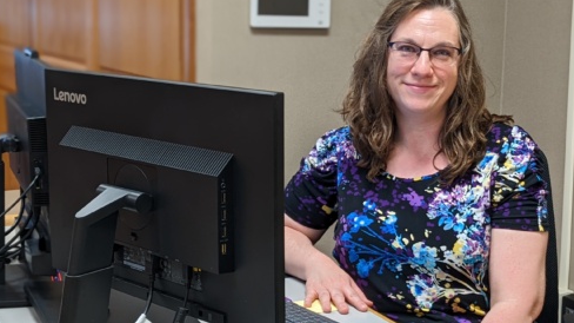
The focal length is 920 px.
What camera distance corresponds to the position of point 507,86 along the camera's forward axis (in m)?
2.83

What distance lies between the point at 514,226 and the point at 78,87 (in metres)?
0.94

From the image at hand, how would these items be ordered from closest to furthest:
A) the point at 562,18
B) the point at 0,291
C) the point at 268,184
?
the point at 268,184 → the point at 0,291 → the point at 562,18

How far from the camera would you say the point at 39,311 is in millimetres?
1703

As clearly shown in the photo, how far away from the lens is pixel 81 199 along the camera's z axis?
58.5 inches

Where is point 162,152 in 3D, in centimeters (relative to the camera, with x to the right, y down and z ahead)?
(-18, -1, 135)

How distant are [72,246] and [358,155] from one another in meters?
0.93

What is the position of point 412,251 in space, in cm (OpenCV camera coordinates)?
(27, 19, 197)

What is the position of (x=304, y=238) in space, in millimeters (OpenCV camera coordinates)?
(40, 179, 2127)

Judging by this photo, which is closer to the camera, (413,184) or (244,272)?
(244,272)

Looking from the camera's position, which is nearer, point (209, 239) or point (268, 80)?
point (209, 239)

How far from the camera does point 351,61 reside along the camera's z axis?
2692 mm

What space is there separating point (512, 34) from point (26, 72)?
5.03ft

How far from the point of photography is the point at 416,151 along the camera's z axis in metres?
2.06

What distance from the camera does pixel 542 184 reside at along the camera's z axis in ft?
6.31

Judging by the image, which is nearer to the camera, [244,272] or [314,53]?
[244,272]

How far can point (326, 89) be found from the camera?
105 inches

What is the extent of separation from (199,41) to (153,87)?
4.05 ft

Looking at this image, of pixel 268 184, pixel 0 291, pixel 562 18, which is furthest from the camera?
pixel 562 18

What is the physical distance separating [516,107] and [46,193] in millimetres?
1588

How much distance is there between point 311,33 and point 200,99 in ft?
4.46

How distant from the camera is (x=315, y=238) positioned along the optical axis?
88.5 inches

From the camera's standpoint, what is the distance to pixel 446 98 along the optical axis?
2.01 meters
